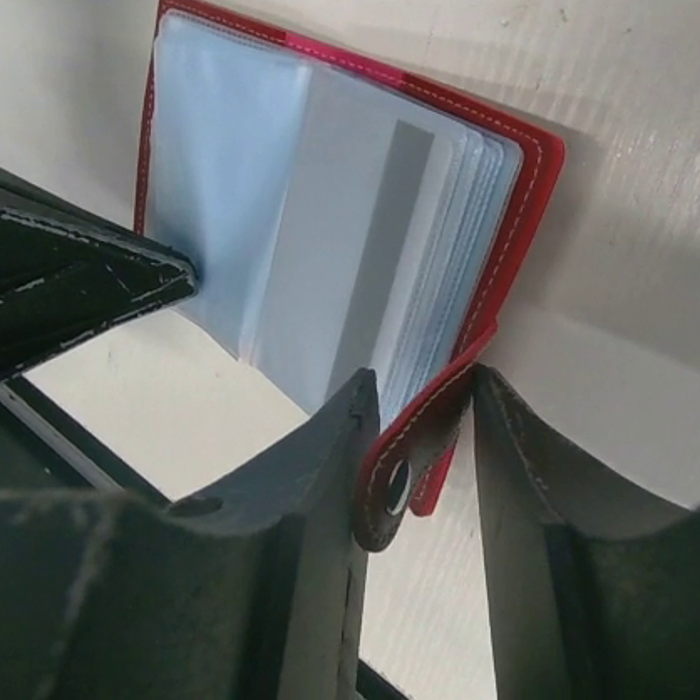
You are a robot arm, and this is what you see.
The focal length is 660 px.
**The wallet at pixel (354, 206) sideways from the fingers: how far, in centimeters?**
left: 2

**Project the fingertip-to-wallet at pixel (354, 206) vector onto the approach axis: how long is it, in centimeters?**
5

